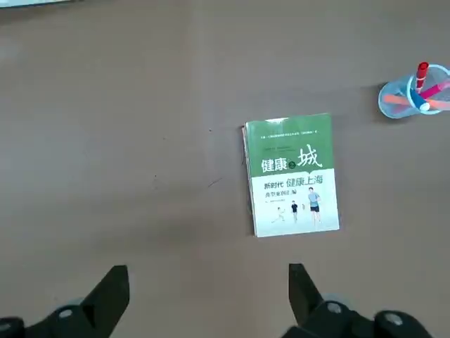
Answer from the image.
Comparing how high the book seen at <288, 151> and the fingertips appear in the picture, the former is higher.
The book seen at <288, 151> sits 432 mm from the gripper's fingertips.
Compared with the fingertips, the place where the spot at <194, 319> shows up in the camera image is lower.
